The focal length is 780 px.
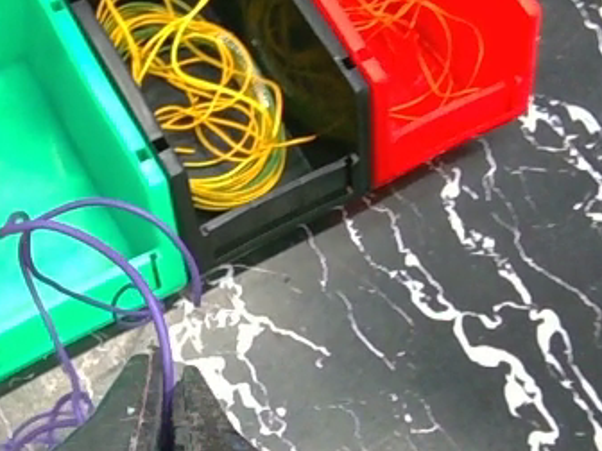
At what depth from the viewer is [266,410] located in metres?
0.416

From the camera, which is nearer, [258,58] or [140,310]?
[140,310]

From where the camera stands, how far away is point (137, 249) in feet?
1.317

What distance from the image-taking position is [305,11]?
41.7cm

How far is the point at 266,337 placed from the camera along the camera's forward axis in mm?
430

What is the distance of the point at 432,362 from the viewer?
456 mm

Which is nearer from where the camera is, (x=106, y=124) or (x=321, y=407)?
(x=106, y=124)

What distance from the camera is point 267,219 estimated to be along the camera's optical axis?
41.4 centimetres

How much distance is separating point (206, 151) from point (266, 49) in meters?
0.069

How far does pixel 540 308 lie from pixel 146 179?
0.263 metres

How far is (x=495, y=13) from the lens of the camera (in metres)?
0.477

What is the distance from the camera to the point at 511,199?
1.679 ft

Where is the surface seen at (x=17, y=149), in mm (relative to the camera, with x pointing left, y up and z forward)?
(159, 43, 418)

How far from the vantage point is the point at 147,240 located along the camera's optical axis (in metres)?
0.384

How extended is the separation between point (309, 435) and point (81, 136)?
0.203m

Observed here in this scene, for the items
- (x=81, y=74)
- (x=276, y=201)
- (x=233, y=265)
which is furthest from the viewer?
(x=233, y=265)

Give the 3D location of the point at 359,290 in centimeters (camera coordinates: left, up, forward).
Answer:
(-3.2, -3.8, 45.7)

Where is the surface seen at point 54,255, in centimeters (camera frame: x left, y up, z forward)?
(13.3, -1.6, 40.5)

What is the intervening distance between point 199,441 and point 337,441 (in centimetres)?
34.0

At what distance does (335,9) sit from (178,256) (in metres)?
0.155

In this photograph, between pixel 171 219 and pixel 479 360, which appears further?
pixel 479 360

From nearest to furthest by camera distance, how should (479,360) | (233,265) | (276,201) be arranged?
(276,201)
(233,265)
(479,360)

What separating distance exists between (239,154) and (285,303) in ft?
0.299
